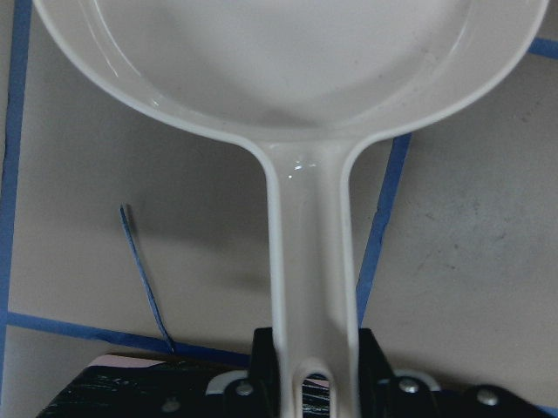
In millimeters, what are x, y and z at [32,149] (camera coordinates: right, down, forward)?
(-157, -39, 254)

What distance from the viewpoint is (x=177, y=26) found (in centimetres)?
19.5

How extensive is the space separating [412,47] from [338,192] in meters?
0.106

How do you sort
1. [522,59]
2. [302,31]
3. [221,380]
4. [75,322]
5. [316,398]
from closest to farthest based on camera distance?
[221,380] < [302,31] < [316,398] < [522,59] < [75,322]

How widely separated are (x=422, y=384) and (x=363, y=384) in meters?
0.024

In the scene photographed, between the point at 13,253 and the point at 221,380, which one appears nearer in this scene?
the point at 221,380

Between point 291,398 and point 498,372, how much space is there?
0.222m

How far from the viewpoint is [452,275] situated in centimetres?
27.4

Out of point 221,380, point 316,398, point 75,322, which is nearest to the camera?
point 221,380

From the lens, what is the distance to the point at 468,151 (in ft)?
0.846

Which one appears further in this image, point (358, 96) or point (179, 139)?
point (179, 139)

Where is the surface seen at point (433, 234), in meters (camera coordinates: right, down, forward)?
(0.101, 0.016, 0.268)

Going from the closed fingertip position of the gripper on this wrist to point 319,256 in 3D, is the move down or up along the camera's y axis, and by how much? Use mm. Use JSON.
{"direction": "up", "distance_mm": 41}

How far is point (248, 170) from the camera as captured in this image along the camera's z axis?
0.848ft

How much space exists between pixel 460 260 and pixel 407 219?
4.7 cm

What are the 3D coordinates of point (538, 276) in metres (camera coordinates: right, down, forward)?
(0.175, 0.045, 0.275)

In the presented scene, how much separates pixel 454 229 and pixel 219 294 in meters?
0.163

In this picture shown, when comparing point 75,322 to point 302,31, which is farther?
point 75,322

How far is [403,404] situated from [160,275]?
0.201 m

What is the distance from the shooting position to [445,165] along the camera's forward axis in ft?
0.851

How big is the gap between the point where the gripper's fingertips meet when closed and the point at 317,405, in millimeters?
83

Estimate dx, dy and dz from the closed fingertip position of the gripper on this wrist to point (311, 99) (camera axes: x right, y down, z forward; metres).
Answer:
(0.003, -0.114, 0.046)

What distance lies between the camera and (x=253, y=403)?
0.348ft

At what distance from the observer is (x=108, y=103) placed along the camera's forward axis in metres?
0.249

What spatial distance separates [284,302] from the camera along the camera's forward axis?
139mm

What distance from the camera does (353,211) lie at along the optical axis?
264mm

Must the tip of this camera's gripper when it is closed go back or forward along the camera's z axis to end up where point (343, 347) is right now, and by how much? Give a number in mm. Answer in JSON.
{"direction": "back", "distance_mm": 24}
